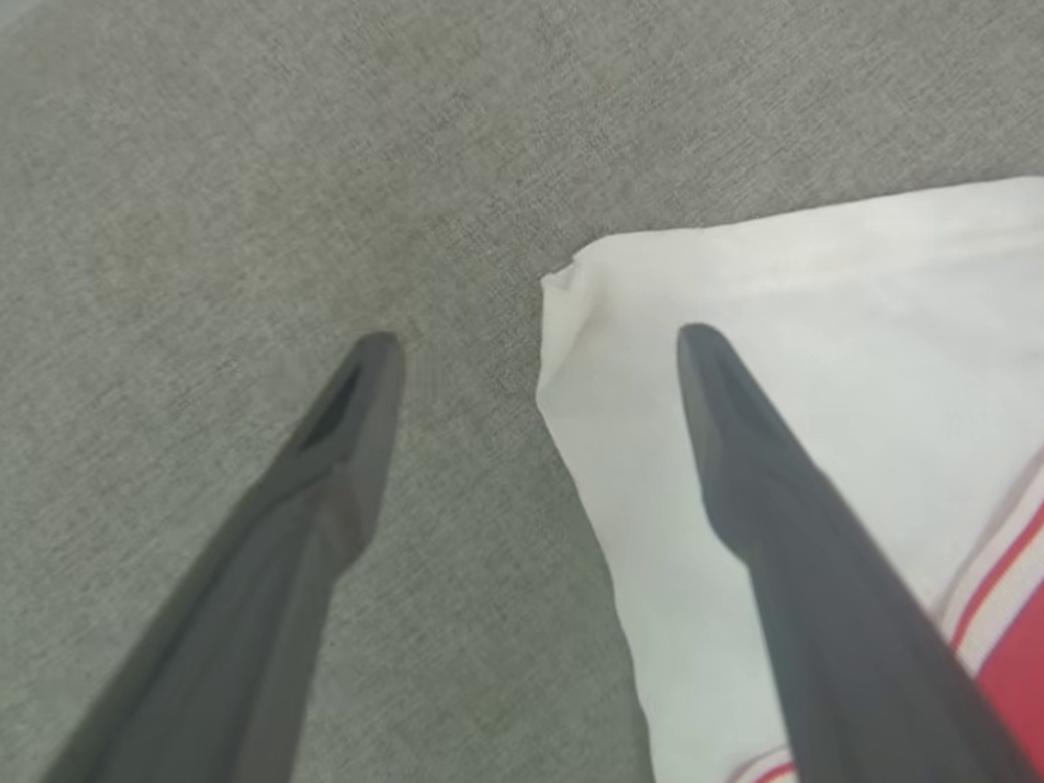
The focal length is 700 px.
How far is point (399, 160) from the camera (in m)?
0.174
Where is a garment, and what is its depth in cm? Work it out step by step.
Position in the image: (933, 316)
Edge pixels: (643, 233), (942, 595)
Size in pixels = √((942 − 643)² + (595 − 233)²) = 470 px
Actual size ≈ 11.1 cm
Depth = focal length × actual size ÷ size in pixels = 700 × 11.1 ÷ 470 = 16.5 cm
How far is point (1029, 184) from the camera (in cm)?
17.7
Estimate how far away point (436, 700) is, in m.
0.157
